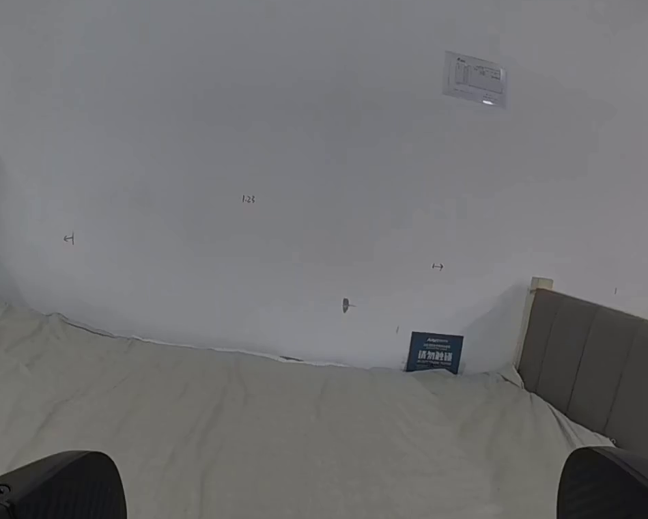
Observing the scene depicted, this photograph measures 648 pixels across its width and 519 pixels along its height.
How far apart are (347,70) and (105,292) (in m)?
1.087

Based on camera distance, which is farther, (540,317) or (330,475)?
(540,317)

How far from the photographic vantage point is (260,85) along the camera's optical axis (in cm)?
114.8

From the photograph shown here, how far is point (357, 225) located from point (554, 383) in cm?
73.4

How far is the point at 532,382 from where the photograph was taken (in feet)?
3.217

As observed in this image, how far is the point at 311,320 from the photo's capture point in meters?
1.199

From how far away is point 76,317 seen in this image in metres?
1.202

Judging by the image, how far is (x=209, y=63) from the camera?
3.748ft

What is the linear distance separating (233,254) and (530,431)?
0.954m

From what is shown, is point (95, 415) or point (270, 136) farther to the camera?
point (270, 136)

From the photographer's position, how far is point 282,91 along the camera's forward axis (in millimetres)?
1150

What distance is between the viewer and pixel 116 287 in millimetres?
1194

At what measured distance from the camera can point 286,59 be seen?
44.94 inches

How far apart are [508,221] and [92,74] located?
1544mm

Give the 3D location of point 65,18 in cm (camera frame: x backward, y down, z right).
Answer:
(-112.1, -94.5, -103.7)

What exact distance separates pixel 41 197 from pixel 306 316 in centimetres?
106.4

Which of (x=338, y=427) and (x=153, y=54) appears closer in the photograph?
(x=338, y=427)

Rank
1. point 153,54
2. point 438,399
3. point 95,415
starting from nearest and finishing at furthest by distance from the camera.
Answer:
point 95,415 → point 438,399 → point 153,54

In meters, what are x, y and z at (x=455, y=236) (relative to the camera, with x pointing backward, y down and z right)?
(-1.182, -0.073, 0.415)

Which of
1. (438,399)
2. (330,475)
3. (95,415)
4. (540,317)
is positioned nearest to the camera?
(330,475)

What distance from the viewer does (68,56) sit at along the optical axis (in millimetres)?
1136

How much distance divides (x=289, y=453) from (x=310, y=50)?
1.136 m

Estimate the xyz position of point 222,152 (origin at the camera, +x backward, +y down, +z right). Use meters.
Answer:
(-1.165, -0.334, -0.319)
